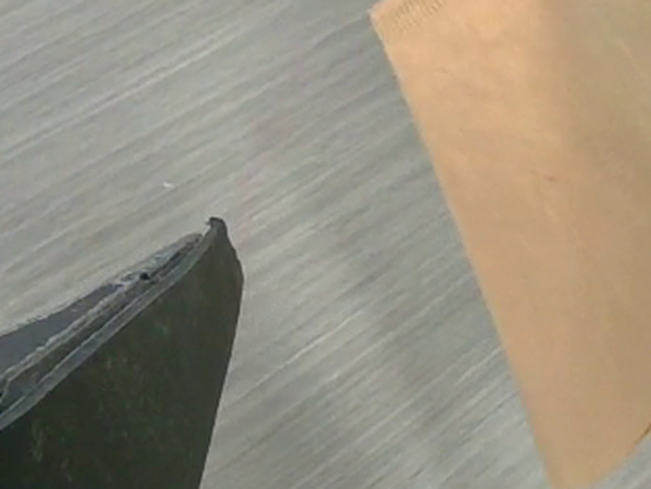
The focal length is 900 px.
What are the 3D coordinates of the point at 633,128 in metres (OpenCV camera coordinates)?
(0.051, -0.019, 0.143)

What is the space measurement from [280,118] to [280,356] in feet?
0.39

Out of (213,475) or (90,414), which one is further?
(213,475)

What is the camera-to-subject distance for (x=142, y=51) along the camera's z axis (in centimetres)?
48.1

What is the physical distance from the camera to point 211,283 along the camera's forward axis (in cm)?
14.3

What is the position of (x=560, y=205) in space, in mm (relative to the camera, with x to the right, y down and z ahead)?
(45, -7, 167)

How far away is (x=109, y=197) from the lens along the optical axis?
454 millimetres

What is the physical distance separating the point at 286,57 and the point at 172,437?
1.204ft

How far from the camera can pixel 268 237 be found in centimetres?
44.2

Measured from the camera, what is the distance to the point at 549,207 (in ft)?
0.56

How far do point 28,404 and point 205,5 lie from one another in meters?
0.42

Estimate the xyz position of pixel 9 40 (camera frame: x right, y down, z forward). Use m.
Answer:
(-0.156, -0.104, 0.487)

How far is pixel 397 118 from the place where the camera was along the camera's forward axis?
46.0cm

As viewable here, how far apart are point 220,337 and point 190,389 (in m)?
0.01

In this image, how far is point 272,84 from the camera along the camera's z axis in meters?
0.47

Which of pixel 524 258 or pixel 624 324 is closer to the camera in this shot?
pixel 624 324

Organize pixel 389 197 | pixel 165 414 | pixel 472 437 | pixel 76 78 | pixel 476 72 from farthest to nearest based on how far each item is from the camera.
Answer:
pixel 76 78 > pixel 389 197 > pixel 472 437 > pixel 476 72 > pixel 165 414

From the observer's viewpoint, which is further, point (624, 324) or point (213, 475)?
point (213, 475)

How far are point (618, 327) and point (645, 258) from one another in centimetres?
1.7

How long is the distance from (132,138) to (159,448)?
35.4 cm

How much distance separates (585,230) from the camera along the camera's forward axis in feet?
0.53

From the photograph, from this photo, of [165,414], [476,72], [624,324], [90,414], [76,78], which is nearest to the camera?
[90,414]

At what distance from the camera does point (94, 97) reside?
0.47m
